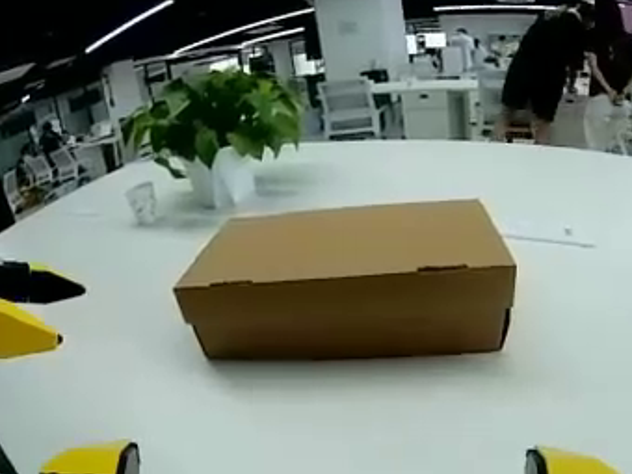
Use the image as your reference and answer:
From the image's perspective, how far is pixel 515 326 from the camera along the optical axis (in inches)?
13.50

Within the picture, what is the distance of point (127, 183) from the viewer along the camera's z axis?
136.4 cm

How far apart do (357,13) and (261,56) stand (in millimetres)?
1631

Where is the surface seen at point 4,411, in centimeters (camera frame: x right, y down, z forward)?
(-37.4, 19.6, 32.3)

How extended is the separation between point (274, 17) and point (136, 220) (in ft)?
18.416

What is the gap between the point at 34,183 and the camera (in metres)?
4.454

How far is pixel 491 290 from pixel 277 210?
506mm

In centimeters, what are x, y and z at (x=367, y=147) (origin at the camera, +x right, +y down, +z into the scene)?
(14.8, -26.3, 112.7)

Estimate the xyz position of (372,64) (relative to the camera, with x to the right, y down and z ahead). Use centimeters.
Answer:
(77.6, -244.9, 512.8)

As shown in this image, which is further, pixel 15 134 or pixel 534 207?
pixel 15 134

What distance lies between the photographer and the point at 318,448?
0.261 meters

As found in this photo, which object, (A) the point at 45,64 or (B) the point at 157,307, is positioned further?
(A) the point at 45,64

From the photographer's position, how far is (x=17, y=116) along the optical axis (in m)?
4.507

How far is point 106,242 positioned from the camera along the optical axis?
0.774 metres

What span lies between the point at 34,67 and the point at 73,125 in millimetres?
1227

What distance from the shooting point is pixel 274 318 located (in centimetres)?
34.2

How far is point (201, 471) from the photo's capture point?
0.252 meters

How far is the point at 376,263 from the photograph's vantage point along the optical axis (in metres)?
0.320

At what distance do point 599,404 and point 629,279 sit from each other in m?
0.218

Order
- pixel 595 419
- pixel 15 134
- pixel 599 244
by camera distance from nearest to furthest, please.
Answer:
pixel 595 419 < pixel 599 244 < pixel 15 134

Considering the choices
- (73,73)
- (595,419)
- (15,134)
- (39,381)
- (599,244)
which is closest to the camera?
(595,419)

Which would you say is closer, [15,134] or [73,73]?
[15,134]

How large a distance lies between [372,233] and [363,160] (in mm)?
658
